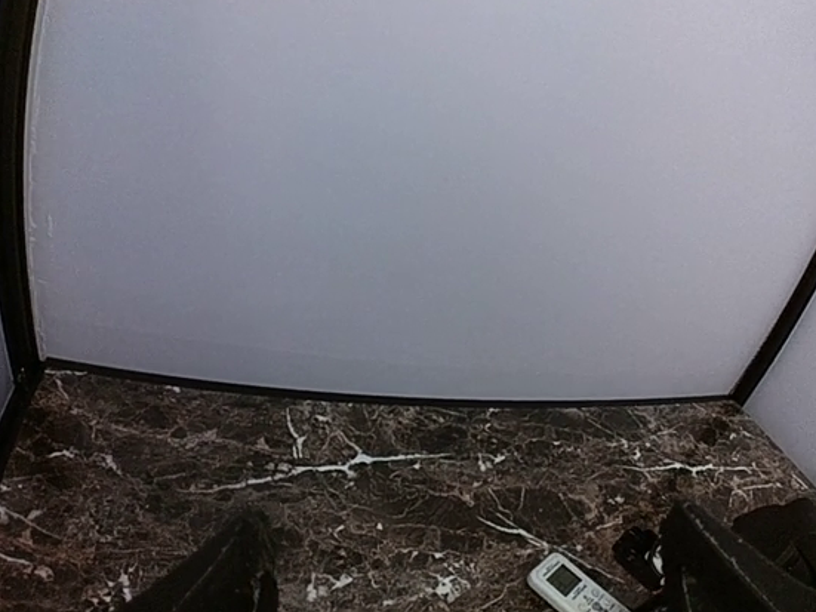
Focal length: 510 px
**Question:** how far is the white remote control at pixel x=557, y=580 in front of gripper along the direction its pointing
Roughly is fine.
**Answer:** 19 cm

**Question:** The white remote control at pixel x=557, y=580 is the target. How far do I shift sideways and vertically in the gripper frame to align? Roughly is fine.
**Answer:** Right by 9 cm, down by 35 cm

